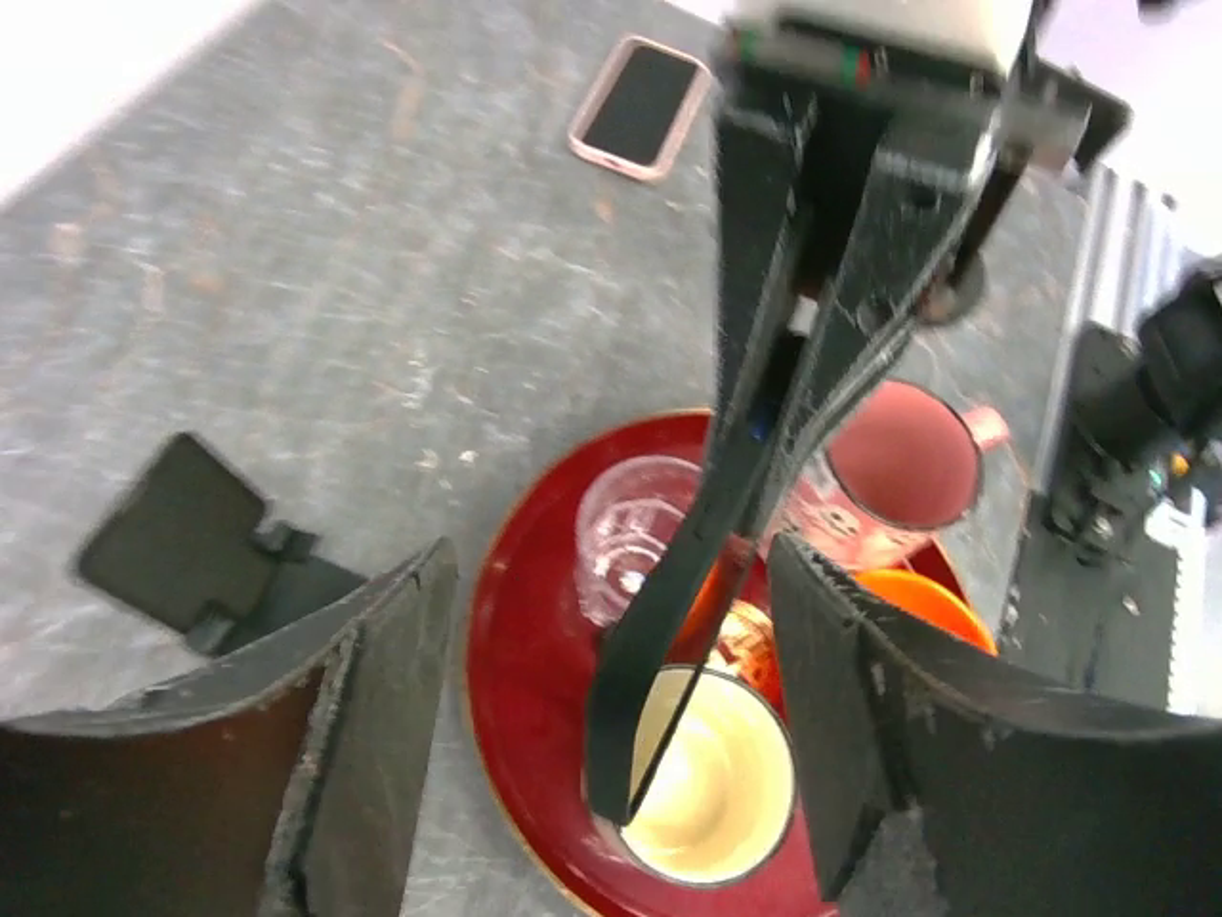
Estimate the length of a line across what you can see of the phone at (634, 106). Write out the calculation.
Actual size ~ 8.8 cm
Opposite edges: (592, 86), (687, 131)
Size in the image = sqrt((687 - 592)**2 + (131 - 86)**2) = 105 px
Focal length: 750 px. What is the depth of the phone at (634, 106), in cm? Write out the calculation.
Depth = focal length * actual size / size in the image = 750 * 8.8 / 105 = 62.9 cm
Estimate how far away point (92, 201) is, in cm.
49.5
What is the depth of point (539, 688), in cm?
40.9
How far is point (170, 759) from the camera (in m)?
0.06
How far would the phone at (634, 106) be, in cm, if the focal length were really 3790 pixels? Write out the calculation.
Depth = focal length * actual size / size in the image = 3790 * 8.8 / 105 = 317.6 cm
